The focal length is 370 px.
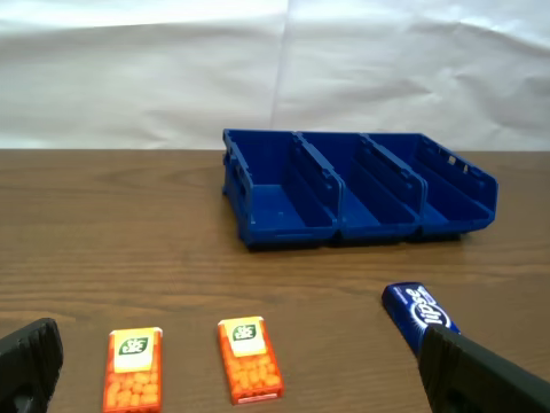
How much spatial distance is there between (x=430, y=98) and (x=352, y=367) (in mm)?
541

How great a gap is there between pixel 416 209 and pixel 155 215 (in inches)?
11.75

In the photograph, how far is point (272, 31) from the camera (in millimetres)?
542

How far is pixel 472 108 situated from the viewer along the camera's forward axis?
0.722 metres

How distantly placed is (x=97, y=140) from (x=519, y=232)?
61.0 centimetres

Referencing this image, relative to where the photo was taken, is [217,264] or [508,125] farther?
[508,125]

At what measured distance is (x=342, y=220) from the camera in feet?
1.305

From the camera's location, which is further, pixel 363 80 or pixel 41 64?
pixel 363 80

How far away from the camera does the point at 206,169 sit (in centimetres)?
55.2

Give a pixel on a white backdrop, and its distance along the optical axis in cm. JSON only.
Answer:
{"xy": [103, 69], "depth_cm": 50.0}

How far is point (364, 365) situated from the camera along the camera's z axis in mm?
302

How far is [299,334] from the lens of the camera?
0.316 m

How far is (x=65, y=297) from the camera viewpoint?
11.94 inches

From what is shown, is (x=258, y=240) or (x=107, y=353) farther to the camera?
(x=258, y=240)

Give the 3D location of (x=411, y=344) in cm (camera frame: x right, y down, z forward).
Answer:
(11.3, 11.6, 32.4)

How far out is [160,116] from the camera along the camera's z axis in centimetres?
55.7

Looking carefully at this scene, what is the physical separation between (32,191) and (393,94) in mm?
576

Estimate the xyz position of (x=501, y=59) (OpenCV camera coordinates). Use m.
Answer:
(0.387, -0.254, 0.685)
